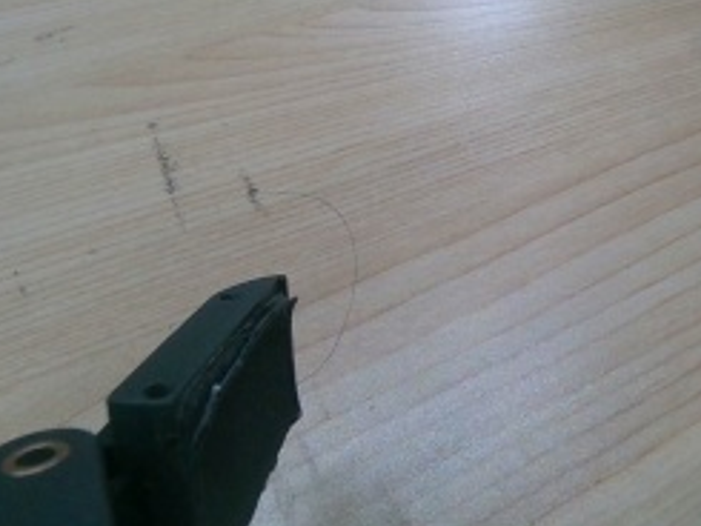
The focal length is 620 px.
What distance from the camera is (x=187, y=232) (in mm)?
182

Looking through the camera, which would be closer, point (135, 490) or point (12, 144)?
point (135, 490)

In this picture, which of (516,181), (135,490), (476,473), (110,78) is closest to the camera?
(135,490)

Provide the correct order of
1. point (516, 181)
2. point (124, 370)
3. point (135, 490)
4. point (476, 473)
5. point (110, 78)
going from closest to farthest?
1. point (135, 490)
2. point (476, 473)
3. point (124, 370)
4. point (516, 181)
5. point (110, 78)

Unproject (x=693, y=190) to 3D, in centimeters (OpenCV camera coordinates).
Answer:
(10.6, -2.3, 17.8)

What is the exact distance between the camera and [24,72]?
0.22m

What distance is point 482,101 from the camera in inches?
7.96

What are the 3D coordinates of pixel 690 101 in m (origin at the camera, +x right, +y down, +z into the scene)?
(0.116, -0.055, 0.197)

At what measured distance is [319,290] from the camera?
170 millimetres

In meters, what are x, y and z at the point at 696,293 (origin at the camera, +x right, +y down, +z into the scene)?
(0.096, 0.008, 0.160)

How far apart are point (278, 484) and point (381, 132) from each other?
0.11 meters

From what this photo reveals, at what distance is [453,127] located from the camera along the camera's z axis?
19.7cm

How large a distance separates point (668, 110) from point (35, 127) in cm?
20.1

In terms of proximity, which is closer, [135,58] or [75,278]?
[75,278]

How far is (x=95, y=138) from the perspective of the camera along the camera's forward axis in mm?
203

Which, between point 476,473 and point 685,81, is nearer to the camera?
point 476,473

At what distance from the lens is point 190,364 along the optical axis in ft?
0.25

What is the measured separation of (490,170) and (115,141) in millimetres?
114

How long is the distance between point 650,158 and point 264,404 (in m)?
0.15

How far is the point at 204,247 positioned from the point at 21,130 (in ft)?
0.24

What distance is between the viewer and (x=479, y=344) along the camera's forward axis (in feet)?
0.52

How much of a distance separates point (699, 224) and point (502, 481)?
0.10 metres

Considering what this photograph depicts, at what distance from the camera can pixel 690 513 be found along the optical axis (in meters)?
0.13
